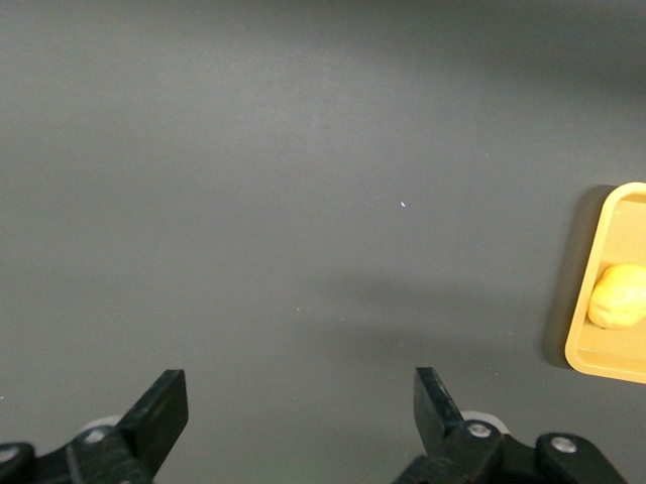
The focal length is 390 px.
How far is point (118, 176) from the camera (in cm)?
57.1
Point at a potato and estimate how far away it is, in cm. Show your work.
Location: (617, 294)
Endpoints: (616, 264), (616, 329)
Span in the image = 329 - 264 = 65 px
True span ≈ 8.4 cm
Depth = focal length × true span / span in the image = 390 × 8.4 / 65 = 50.4 cm
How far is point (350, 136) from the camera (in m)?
0.535
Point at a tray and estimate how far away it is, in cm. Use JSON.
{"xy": [602, 355], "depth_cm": 55.1}
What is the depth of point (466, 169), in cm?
52.9
